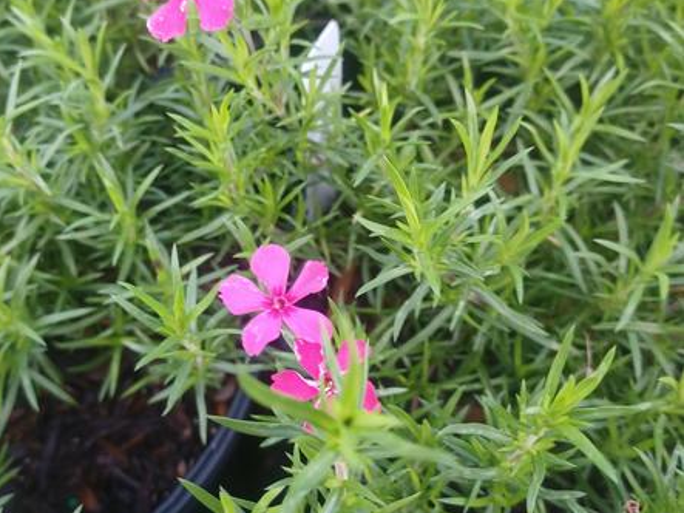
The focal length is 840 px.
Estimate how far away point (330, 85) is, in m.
0.21
